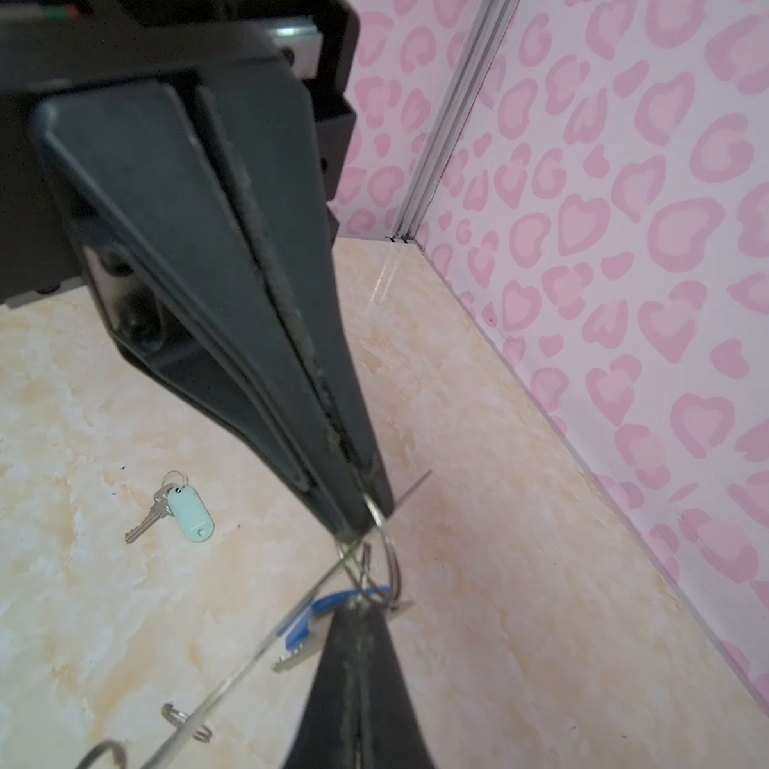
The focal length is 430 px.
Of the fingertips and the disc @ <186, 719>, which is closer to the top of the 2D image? the fingertips
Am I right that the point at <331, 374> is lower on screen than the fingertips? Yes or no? no
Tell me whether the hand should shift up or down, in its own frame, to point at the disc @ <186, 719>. down
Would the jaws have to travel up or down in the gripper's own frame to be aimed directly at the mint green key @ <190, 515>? down
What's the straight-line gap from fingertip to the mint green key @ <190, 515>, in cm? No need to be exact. 29
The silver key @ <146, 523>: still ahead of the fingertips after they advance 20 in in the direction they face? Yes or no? no
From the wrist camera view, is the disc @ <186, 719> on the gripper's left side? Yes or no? yes
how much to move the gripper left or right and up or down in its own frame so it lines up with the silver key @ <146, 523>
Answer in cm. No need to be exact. left by 16; down by 15
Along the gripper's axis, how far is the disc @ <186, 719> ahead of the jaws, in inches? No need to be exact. 3
